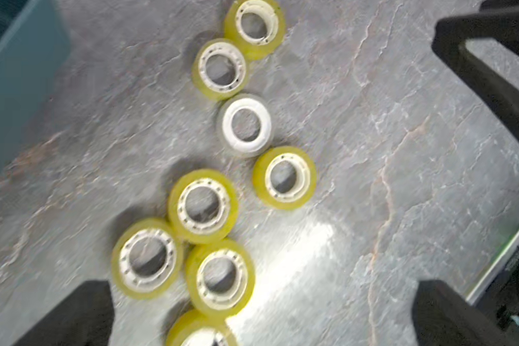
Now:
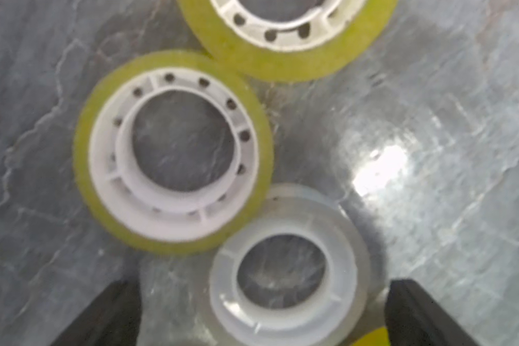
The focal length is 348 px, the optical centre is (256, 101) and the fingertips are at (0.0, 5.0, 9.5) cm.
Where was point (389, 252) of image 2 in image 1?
[281, 127]
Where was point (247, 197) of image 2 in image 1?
[238, 90]
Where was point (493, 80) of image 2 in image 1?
[312, 74]
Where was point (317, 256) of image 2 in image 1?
[258, 122]
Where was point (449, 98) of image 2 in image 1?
[299, 77]
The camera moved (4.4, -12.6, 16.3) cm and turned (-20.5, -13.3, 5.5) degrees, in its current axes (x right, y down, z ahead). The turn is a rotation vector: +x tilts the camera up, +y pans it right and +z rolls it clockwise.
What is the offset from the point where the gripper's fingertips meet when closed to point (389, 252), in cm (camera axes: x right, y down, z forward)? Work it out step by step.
Same point in image 1: (281, 127)
Lens distortion: small
With the camera's turn undone = (281, 127) rotated by (20.5, 13.3, -5.5) degrees = (365, -9)
Parallax in y = -9 − 252 = -261 px
Pixels from centre = -9 − 101 = -110 px
Depth = (focal length × move down − pixels from centre × move ahead) / parallax = (348 × (-12.6) − (-110) × 16.3) / (-261) = (-4384.8 − (-1793)) / (-261) = -2591.8 / (-261) = 9.9 cm
Right of the camera ≈ 3.8 cm
Down from the camera ≈ 4.0 cm
From the fingertips = (right, down, depth) − fingertips = (3.8, 4.0, 9.9) − (0.0, 5.0, 9.5) = (3.8, -1.0, 0.4) cm
Between the fingers? maybe
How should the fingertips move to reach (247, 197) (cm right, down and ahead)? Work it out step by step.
Same point in image 1: (238, 90)
Lens distortion: small
With the camera's turn undone = (238, 90) rotated by (20.5, 13.3, -5.5) degrees = (315, -46)
Parallax in y = -46 − 197 = -243 px
Pixels from centre = -46 − 101 = -147 px
Depth = (focal length × move down − pixels from centre × move ahead) / parallax = (348 × (-12.6) − (-147) × 16.3) / (-243) = (-4384.8 − (-2396.1)) / (-243) = -1988.7 / (-243) = 8.2 cm
Right of the camera = (x − centre x) × depth / focal length = (247 − 256) × 8.2 / 348 = -0.2 cm
Down from the camera = (y − centre y) × depth / focal length = (197 − 101) × 8.2 / 348 = 2.3 cm
From the fingertips = (right, down, depth) − fingertips = (-0.2, 2.3, 8.2) − (0.0, 5.0, 9.5) = (-0.2, -2.7, -1.3) cm
Between the fingers? no
